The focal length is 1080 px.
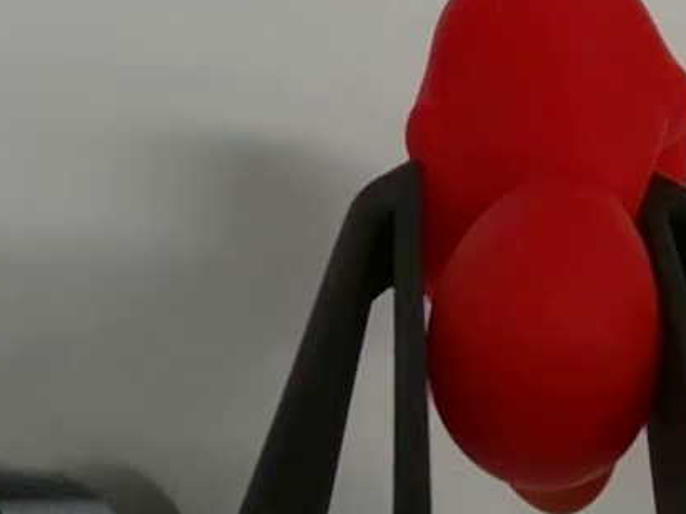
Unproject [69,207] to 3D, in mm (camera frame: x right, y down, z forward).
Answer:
(-59, -11, 242)

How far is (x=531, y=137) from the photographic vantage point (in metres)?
0.103

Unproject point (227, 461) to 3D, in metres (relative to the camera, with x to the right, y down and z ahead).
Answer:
(-0.023, 0.043, 0.227)

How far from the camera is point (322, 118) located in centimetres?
23.0

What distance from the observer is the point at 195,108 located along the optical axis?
238 millimetres

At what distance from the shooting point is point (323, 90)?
0.757ft

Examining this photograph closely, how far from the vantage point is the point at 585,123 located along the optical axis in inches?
4.06

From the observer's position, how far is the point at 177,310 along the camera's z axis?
23.4cm

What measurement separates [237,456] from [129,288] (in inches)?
1.71

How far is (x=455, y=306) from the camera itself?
0.095 m

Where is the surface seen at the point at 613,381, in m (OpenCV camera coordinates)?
(0.023, 0.011, 0.091)

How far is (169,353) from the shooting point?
0.233m

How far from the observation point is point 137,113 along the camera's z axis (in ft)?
0.790

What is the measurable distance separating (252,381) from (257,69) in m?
0.067
